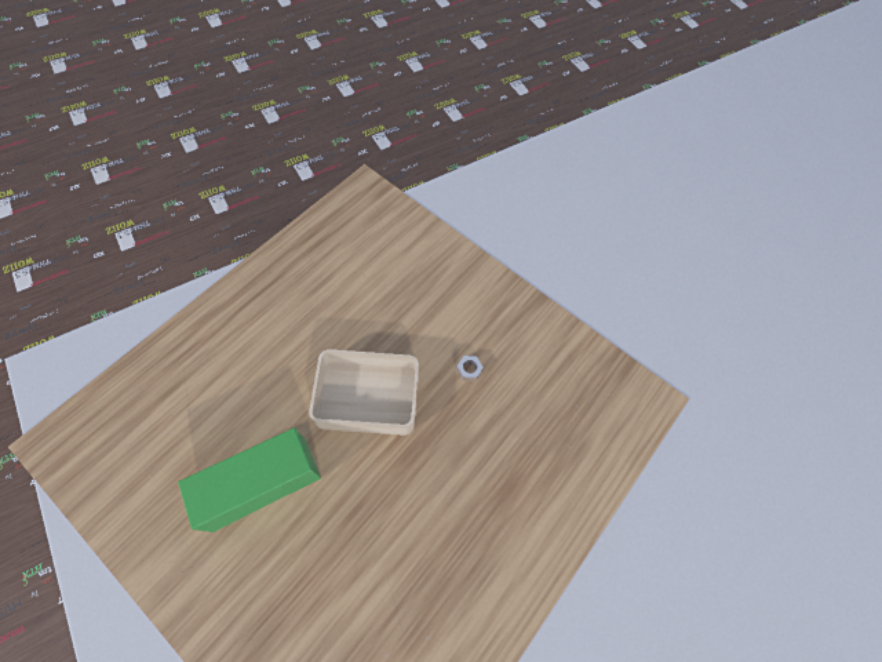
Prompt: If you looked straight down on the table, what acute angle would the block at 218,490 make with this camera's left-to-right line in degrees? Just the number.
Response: 27

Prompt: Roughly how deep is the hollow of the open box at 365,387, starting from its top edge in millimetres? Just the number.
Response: 19

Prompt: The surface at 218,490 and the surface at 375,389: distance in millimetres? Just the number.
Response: 116

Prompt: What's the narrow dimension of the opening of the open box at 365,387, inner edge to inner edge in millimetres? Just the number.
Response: 47

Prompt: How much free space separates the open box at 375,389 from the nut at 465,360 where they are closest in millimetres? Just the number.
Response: 28

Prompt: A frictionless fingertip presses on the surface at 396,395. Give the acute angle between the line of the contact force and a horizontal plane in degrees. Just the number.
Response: 90

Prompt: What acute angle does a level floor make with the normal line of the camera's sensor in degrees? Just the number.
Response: 65

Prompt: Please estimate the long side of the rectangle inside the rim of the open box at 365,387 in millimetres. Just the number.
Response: 65

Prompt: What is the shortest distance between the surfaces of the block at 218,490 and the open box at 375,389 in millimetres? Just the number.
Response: 11

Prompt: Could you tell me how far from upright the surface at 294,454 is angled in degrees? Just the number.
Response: 89

